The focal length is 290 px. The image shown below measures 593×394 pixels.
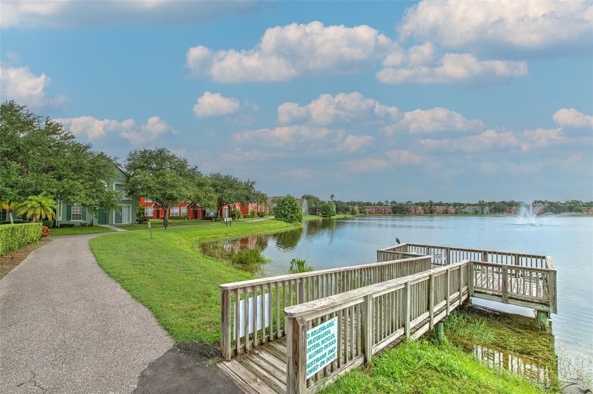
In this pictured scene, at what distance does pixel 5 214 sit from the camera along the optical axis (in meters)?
25.5

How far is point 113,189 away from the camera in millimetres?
31141

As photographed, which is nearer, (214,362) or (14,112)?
(214,362)

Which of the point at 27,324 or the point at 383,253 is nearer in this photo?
the point at 27,324

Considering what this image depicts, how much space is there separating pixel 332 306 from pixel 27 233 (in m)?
18.2

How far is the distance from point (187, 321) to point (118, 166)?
32.4m

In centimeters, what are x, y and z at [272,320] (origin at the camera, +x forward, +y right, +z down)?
(523, -43, 227)

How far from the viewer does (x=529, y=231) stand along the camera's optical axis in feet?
135

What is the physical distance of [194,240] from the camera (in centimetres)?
2558

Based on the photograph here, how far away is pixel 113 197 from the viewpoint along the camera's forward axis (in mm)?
24609

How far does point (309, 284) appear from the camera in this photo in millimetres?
5359

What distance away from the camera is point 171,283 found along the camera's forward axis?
26.6 ft

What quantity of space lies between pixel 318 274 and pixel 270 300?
4.47 ft

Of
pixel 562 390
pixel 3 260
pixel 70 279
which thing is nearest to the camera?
pixel 562 390

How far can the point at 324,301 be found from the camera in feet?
10.8

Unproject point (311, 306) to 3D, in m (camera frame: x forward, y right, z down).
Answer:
(3.09, 0.17, 1.18)

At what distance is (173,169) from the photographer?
36.3 m

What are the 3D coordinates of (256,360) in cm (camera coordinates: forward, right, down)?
(396, -55, 226)

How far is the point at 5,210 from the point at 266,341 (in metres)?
32.7

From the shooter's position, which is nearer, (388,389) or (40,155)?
(388,389)

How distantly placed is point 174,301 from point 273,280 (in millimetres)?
3328

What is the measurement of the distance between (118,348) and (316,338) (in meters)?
3.16

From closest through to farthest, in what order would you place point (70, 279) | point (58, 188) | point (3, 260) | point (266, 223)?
1. point (70, 279)
2. point (3, 260)
3. point (58, 188)
4. point (266, 223)
